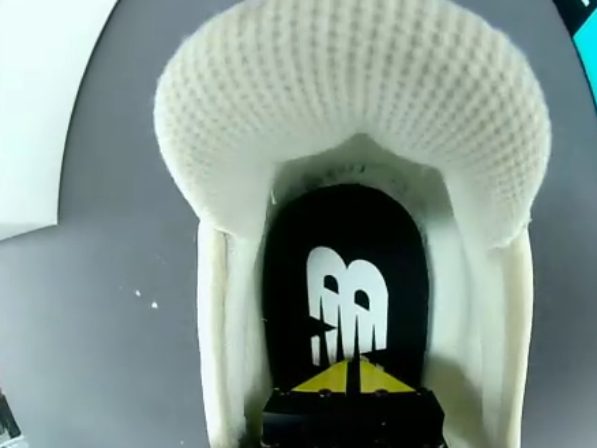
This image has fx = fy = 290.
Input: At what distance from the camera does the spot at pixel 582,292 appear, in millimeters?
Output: 102
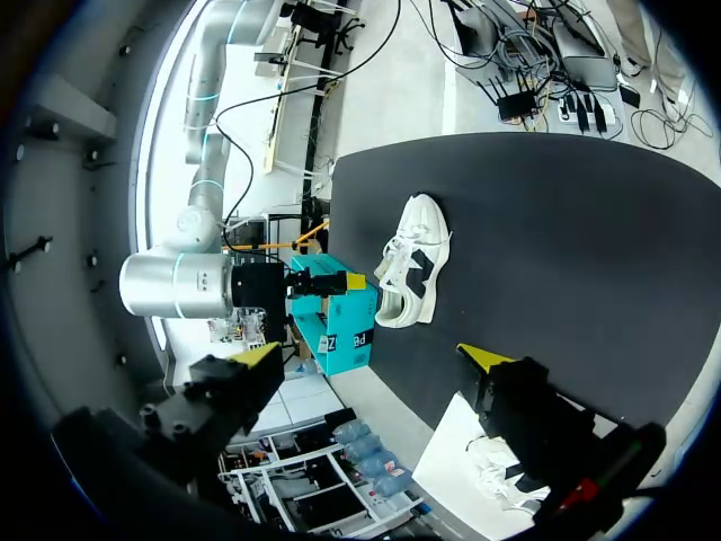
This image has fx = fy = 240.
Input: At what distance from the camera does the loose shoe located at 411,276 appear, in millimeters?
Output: 479
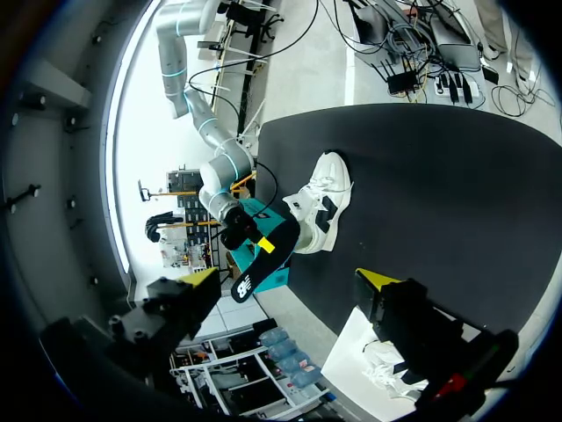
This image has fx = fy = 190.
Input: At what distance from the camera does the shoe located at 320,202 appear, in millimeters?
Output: 454
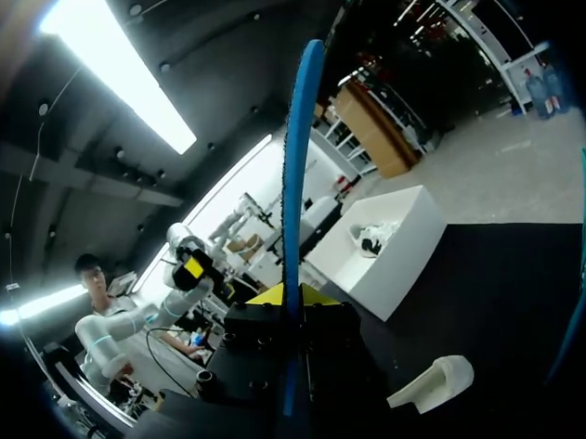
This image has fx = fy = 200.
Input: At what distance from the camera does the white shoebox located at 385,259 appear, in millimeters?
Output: 362
